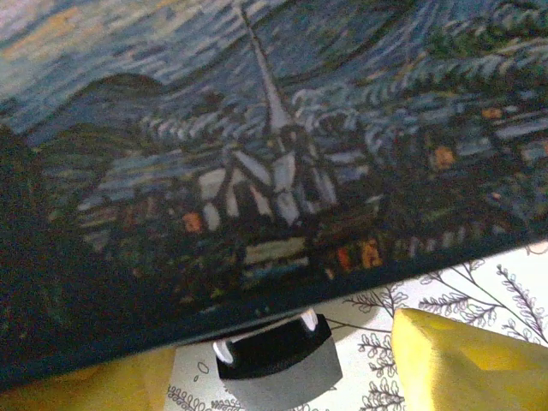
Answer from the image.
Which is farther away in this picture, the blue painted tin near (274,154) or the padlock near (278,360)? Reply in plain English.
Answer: The padlock is further.
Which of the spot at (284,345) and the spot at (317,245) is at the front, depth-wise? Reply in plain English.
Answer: That's the spot at (317,245).
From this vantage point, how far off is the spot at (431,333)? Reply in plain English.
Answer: Around 73 mm.
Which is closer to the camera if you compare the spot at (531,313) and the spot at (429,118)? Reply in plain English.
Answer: Should be the spot at (429,118).
